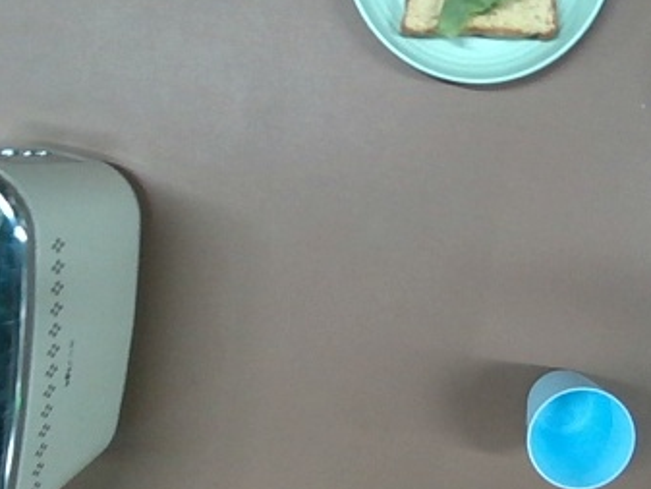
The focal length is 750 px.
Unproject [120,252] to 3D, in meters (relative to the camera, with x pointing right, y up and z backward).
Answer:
(-0.147, -0.006, -0.575)

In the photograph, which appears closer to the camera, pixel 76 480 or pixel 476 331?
pixel 476 331

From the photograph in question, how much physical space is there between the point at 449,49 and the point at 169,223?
26.1 cm

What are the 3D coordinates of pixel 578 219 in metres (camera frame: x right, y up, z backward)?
(0.200, 0.020, -0.574)

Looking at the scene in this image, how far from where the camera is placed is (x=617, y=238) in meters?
0.570

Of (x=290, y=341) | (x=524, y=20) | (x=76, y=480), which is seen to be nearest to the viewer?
(x=524, y=20)

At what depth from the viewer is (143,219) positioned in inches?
24.67

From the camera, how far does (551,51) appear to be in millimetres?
547

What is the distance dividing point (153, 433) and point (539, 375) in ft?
1.065

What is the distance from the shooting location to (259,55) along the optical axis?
1.963 feet

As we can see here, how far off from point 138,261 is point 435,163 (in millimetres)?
245

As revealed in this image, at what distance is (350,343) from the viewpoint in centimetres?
61.3

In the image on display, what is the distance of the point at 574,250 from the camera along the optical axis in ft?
1.893

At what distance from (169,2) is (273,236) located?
0.646ft

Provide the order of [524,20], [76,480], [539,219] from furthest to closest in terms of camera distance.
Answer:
[76,480] > [539,219] > [524,20]

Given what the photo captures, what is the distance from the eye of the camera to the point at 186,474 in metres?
0.646

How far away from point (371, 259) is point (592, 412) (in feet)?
0.699

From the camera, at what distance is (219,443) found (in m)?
0.639

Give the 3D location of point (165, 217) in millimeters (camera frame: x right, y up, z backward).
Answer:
(-126, 21, -624)

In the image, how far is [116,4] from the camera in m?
0.611

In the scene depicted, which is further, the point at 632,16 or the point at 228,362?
the point at 228,362

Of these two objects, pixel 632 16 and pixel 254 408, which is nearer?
pixel 632 16

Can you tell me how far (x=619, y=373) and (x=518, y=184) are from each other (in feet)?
0.577
